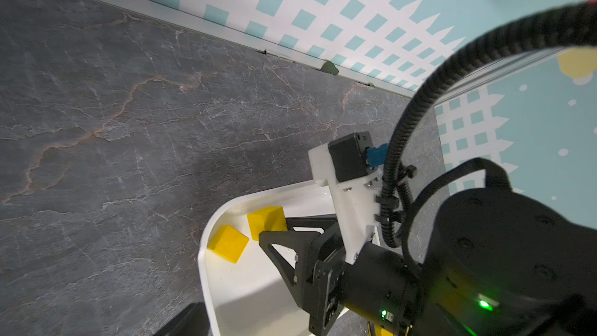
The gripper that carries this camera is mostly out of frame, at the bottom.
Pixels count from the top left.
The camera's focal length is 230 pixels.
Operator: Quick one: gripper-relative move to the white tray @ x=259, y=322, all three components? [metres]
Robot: 0.066 m left, 0.178 m down and 0.119 m forward, relative to the hand.
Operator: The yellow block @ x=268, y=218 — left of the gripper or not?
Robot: yes
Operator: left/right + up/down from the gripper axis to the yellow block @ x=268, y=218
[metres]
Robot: The sideways and vertical offset from the gripper's axis to the yellow block @ x=268, y=218 is 0.048 m left and 0.048 m down.
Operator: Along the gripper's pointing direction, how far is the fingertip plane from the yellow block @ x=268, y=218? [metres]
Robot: About 0.142 m, forward only.
